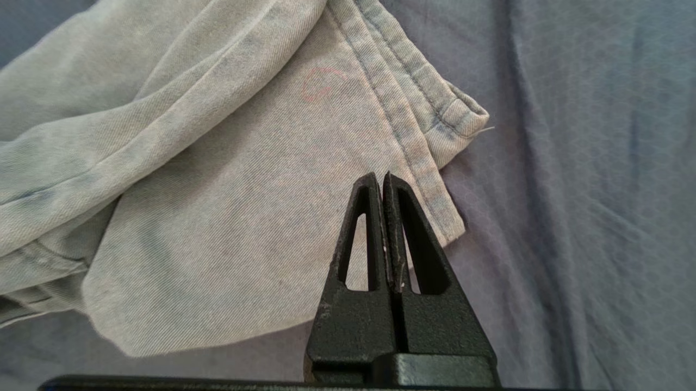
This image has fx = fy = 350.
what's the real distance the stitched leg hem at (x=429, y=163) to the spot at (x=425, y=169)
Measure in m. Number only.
0.004
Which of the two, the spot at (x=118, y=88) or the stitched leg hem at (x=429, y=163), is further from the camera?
spot at (x=118, y=88)
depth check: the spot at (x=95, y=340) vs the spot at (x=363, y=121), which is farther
spot at (x=95, y=340)
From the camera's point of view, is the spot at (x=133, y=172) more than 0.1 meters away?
Yes.
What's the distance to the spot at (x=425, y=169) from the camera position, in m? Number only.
0.203
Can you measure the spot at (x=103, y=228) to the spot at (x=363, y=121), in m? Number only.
0.175
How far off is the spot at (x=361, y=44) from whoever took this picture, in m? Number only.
0.219
